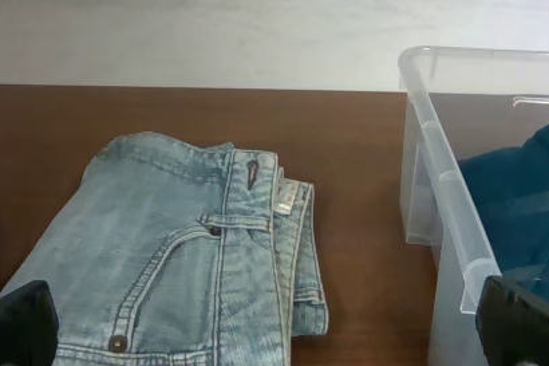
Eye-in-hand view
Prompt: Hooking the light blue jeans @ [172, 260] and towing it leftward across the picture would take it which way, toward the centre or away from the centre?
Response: away from the centre

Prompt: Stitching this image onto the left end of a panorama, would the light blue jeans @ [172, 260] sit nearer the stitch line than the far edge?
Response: no

